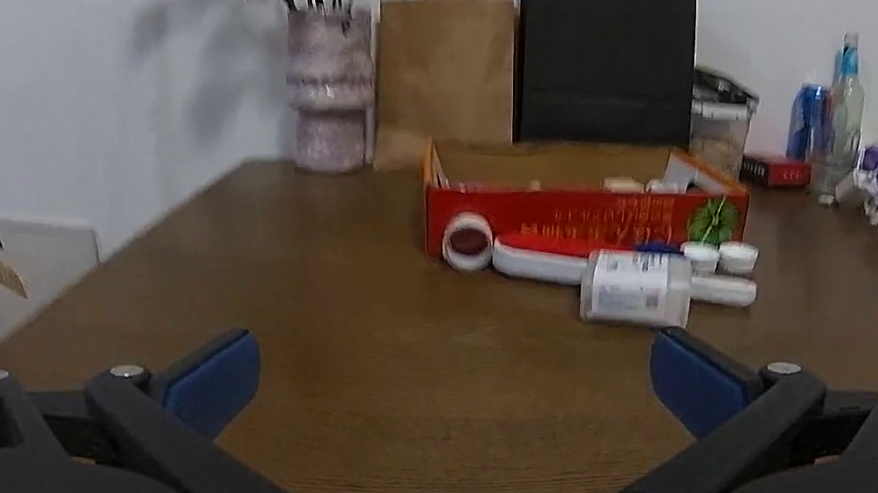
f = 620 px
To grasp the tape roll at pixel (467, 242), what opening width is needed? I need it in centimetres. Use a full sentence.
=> The physical width of the tape roll at pixel (467, 242) comes out to 5 cm.
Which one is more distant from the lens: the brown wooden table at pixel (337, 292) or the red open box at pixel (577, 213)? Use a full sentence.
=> When the brown wooden table at pixel (337, 292) and the red open box at pixel (577, 213) are compared by camera distance, the farther is the red open box.
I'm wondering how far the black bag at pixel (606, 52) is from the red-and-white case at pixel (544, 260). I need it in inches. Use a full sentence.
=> The black bag at pixel (606, 52) lies at a distance from the red-and-white case at pixel (544, 260) of about 17 in.
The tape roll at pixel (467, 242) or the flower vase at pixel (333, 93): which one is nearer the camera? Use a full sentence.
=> Between the tape roll at pixel (467, 242) and the flower vase at pixel (333, 93), the one that comes first in depth is the tape roll.
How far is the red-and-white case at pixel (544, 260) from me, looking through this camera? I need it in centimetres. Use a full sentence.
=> Seen from the camera, the red-and-white case at pixel (544, 260) lies at a depth of 52 cm.
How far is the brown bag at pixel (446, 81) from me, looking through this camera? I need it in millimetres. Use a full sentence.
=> Relative to the camera, the brown bag at pixel (446, 81) sits at a depth of 911 mm.
